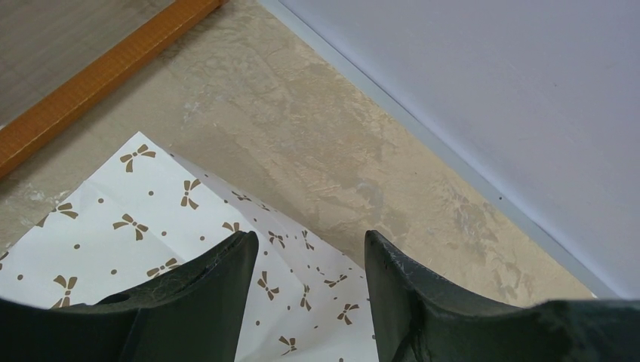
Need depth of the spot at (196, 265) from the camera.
9.8 centimetres
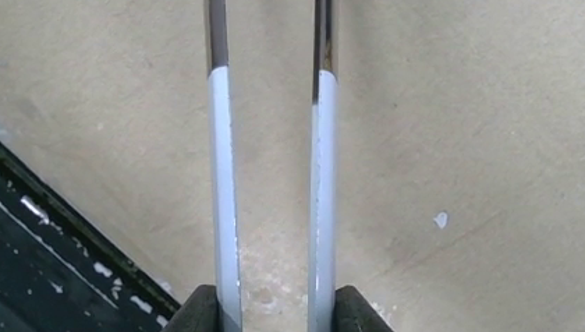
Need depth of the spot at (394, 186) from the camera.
22.7 centimetres
